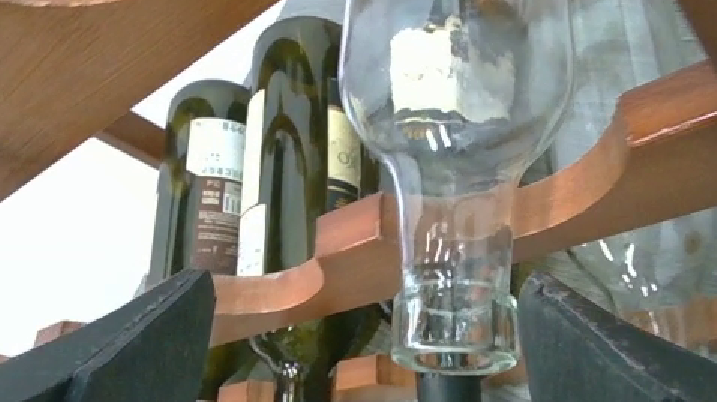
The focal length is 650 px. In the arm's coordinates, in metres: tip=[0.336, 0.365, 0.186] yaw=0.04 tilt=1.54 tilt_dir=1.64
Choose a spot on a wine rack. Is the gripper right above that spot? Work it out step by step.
Wine rack: at (51, 30)
Spot straight below the gripper: (388, 303)
Error right in the picture ≈ -0.006 m
Error up in the picture ≈ 0.020 m
Picture right, in the arm's axes = (cos(yaw), sin(yaw)) = (cos(0.04), sin(0.04)) = (0.999, 0.040)
Picture up, in the arm's axes = (-sin(yaw), cos(yaw)) = (-0.040, 0.999)
Move = error right × picture right + error up × picture up = -0.006 × (0.999, 0.040) + 0.020 × (-0.040, 0.999) = (-0.007, 0.020) m
Target = tip + move = (0.336, 0.365) + (-0.007, 0.020) = (0.329, 0.385) m
Distance to move = √((-0.007)² + 0.020²) = 0.021 m
Lined up (within 0.02 m)? 0.021 ≥ 0.02, so no
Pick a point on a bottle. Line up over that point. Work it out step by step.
Bottle: at (201, 165)
Spot straight below the gripper: (388, 303)
Error right in the picture ≈ -0.214 m
Error up in the picture ≈ 0.210 m
Picture right, in the arm's axes = (cos(yaw), sin(yaw)) = (cos(0.04), sin(0.04)) = (0.999, 0.040)
Picture up, in the arm's axes = (-sin(yaw), cos(yaw)) = (-0.040, 0.999)
Move = error right × picture right + error up × picture up = -0.214 × (0.999, 0.040) + 0.210 × (-0.040, 0.999) = (-0.222, 0.201) m
Target = tip + move = (0.336, 0.365) + (-0.222, 0.201) = (0.114, 0.566) m
Distance to move = √((-0.222)² + 0.201²) = 0.299 m
Lined up to begin with (within 0.02 m)? 0.299 ≥ 0.02, so no
